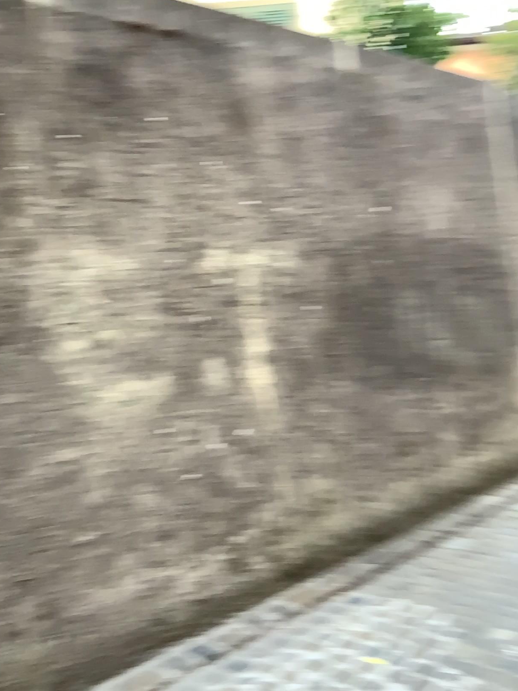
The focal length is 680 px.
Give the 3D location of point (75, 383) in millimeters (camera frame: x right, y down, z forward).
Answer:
(-658, 137, 2469)

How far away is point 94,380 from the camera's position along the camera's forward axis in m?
2.52

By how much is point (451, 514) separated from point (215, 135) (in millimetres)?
2556

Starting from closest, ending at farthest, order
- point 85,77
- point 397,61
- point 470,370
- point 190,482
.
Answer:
point 85,77, point 190,482, point 397,61, point 470,370

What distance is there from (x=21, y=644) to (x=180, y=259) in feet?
5.06

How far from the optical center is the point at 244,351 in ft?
10.1

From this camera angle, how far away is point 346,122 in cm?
371

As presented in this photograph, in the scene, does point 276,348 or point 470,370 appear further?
point 470,370

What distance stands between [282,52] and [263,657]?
2716 millimetres

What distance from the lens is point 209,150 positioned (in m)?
3.00

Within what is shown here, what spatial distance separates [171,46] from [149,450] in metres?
1.67

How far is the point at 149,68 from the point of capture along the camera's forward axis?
2.79m

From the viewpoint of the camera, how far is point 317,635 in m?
2.74

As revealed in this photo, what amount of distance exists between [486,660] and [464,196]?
121 inches

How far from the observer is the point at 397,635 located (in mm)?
2715

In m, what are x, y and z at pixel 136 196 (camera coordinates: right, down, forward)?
(-0.48, -0.59, 2.71)

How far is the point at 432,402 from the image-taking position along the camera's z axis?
4167mm

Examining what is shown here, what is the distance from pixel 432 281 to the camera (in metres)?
4.26

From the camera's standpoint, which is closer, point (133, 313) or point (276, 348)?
point (133, 313)

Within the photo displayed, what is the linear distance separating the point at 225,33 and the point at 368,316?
160 centimetres

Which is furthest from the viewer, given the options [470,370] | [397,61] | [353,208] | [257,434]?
[470,370]

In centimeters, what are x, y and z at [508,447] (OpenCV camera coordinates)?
(179, 73, 485)

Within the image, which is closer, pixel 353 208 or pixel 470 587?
pixel 470 587
